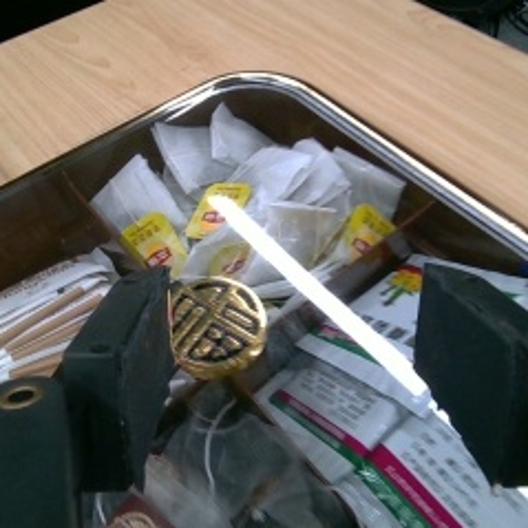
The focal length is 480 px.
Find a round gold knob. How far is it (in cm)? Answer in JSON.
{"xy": [217, 328], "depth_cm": 15.4}
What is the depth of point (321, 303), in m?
0.199
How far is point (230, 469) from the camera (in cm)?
14.7
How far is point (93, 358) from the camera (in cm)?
7.0
